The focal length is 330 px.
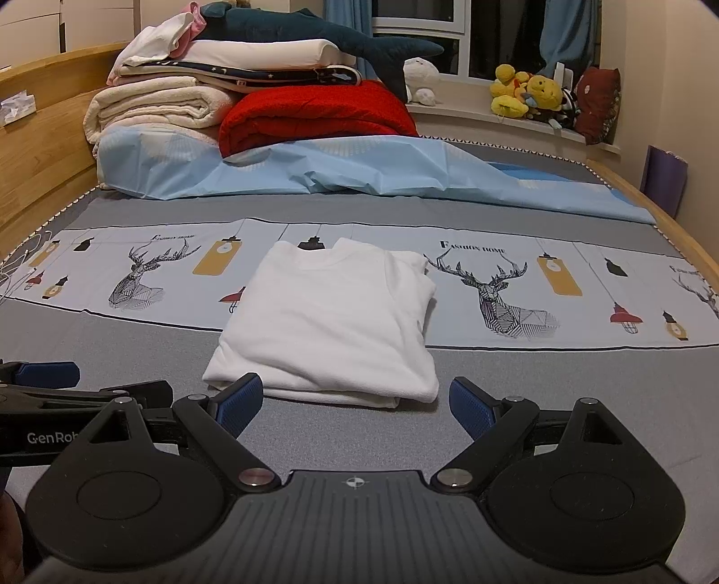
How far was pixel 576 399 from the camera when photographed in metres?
0.330

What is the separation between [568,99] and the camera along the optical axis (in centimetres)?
111.3

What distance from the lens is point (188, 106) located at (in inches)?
32.84

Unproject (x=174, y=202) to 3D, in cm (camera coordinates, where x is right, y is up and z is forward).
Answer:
(-52.1, 27.9, 83.0)

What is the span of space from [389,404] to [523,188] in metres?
0.781

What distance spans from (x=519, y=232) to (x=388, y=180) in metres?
0.341

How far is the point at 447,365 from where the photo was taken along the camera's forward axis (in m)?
0.386

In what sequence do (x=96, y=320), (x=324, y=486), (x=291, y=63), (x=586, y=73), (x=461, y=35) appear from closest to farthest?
(x=324, y=486) → (x=96, y=320) → (x=291, y=63) → (x=586, y=73) → (x=461, y=35)

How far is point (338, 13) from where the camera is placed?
4.521 feet

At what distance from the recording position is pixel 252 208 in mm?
757

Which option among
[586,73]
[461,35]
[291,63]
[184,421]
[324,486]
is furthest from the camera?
[461,35]

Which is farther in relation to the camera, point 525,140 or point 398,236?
point 525,140

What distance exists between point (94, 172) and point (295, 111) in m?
0.912

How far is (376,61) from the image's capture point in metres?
0.866

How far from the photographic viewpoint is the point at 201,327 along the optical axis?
439 mm

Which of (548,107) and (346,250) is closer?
(346,250)

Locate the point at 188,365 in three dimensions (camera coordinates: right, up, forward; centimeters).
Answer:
(-21.4, -8.2, 38.5)

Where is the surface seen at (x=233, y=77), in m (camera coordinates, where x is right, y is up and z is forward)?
(-0.380, 0.691, 0.819)

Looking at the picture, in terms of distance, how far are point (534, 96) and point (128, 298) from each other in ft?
5.330

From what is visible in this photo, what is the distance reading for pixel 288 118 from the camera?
2.620ft

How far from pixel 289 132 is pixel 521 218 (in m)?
0.643

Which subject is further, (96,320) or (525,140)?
(525,140)

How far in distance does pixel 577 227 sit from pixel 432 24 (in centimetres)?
179.3
